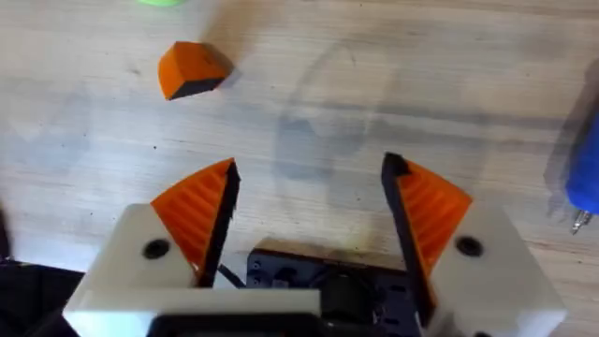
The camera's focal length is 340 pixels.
- Give an estimate of the distance between the surface at 502,176 and the bright blue screwdriver at 584,178. Don't use digits.
- six centimetres
- depth from camera for the bright blue screwdriver at 584,178
Don't use digits.
- twenty-eight centimetres
- What's the camera depth reading for the surface at 321,193? Don't use digits.
- thirty-four centimetres
- What is the depth value of the surface at 460,47? Don't use digits.
- thirty centimetres
- From where the camera is, is the surface at 527,13 the more distant one compared to the surface at 89,56? Answer yes or no.
- no
- What is the distance between the surface at 321,193 and the surface at 460,47, measured point to point? Don't use digits.
- eighteen centimetres
